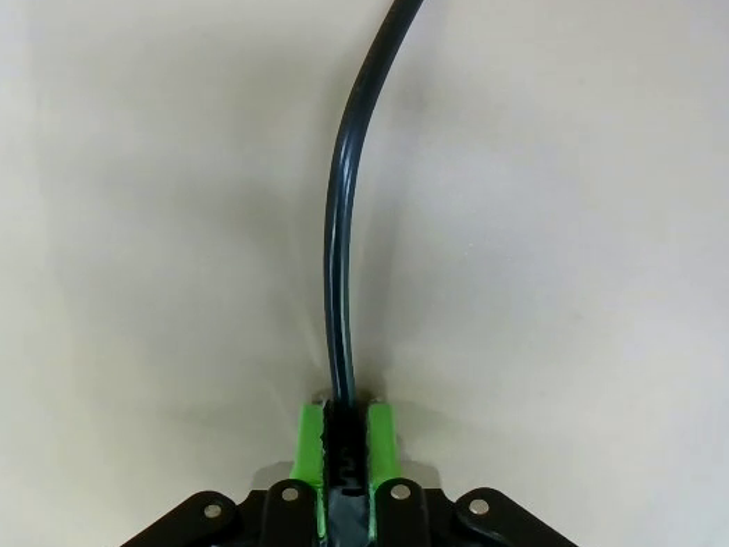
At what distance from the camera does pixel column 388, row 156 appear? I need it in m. 0.134
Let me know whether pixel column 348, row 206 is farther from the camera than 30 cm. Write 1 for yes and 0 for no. 0
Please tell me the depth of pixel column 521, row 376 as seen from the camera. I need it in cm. 15.4
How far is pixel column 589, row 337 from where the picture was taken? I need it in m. 0.151
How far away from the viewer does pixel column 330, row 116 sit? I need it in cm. 13.0
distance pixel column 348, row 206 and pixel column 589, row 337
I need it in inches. 3.5
